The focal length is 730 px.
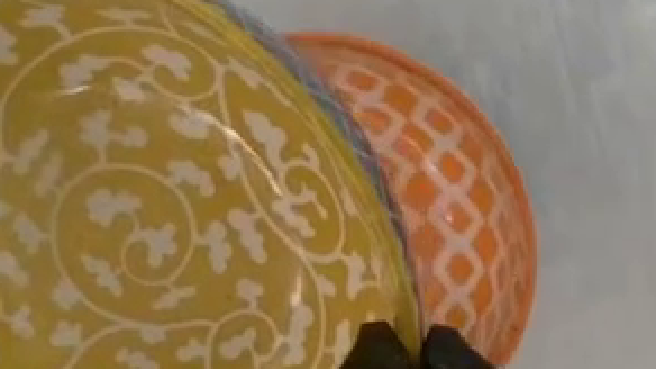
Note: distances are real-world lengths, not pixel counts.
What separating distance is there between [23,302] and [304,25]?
0.14m

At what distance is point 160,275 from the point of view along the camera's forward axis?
15.3 cm

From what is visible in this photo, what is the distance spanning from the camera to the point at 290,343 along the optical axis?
0.15 meters

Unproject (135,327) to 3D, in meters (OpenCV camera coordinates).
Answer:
(-0.041, 0.030, 0.153)

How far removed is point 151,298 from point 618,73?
0.519ft

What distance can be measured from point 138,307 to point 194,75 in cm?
5.1

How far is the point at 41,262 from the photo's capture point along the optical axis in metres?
0.15

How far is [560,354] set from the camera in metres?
0.25

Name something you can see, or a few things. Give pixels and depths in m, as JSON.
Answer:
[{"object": "yellow-inside bowl", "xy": [21, 241], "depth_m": 0.151}]

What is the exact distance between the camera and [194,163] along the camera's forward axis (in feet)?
0.48

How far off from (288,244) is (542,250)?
0.12 metres

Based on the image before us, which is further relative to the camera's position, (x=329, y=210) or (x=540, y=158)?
(x=540, y=158)

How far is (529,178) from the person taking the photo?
24.0 centimetres

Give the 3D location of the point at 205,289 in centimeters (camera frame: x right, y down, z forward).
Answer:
(-2.6, 2.2, 15.2)

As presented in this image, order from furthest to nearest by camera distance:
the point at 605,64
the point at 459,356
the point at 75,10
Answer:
the point at 605,64
the point at 75,10
the point at 459,356

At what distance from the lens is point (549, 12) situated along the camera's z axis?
228mm

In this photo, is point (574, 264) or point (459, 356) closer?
point (459, 356)

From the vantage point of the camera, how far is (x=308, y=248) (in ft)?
0.47
